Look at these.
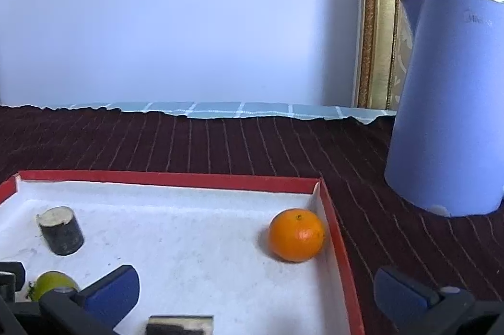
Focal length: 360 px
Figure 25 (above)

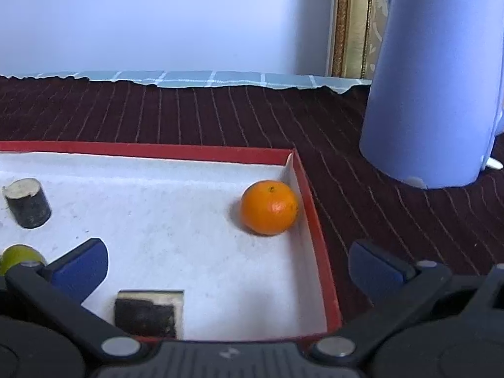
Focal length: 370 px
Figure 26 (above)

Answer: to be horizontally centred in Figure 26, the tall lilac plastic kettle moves left.
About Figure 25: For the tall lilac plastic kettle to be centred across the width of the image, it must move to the left.
